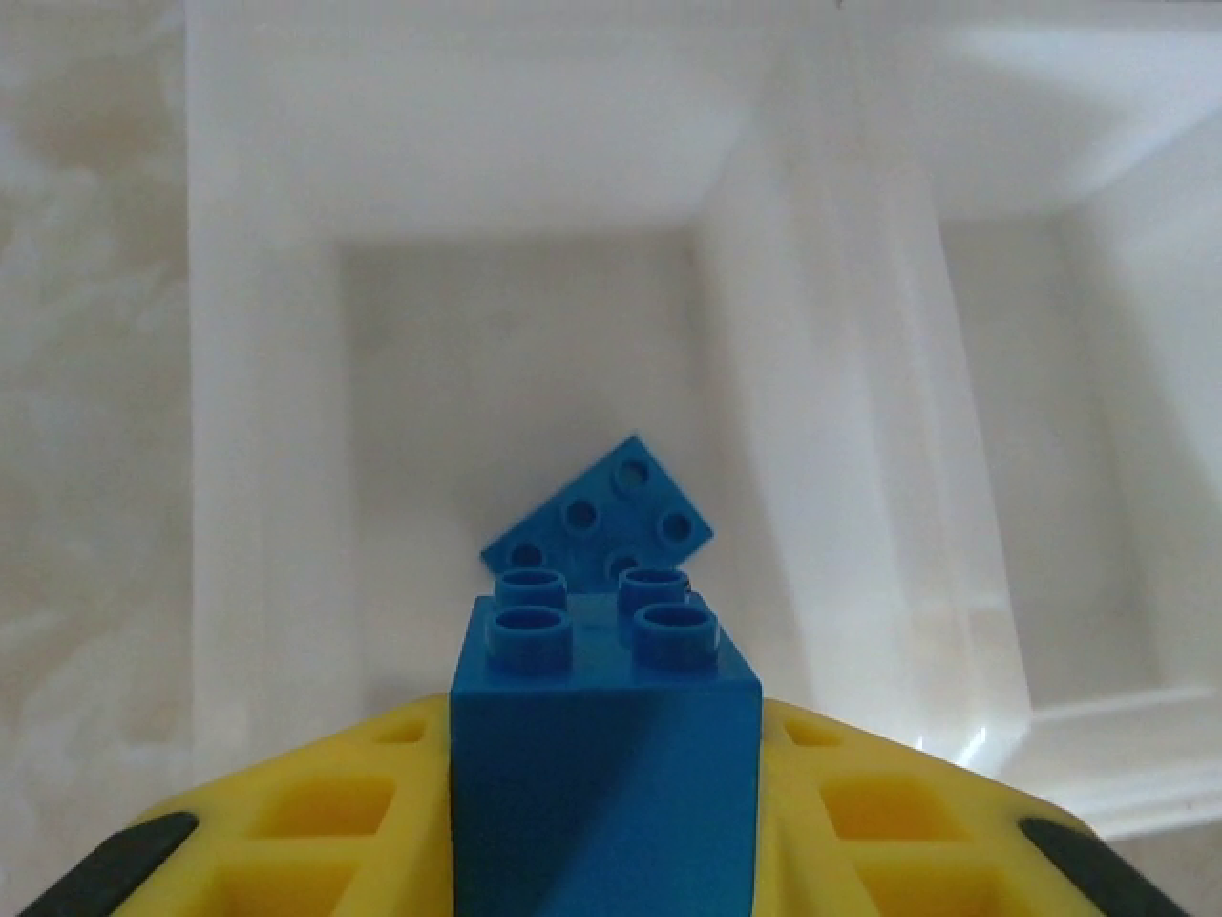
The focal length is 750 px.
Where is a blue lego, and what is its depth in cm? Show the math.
Pixel: (604, 711)
Edge pixels: (451, 742), (758, 742)
Span in pixels = 758 - 451 = 307 px
True span: about 3.0 cm
Distance from the camera = focal length * true span / span in pixels = 750 * 3.0 / 307 = 7.3 cm
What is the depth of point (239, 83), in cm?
12.7
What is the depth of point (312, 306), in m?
0.191
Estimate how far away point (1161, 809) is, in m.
0.171
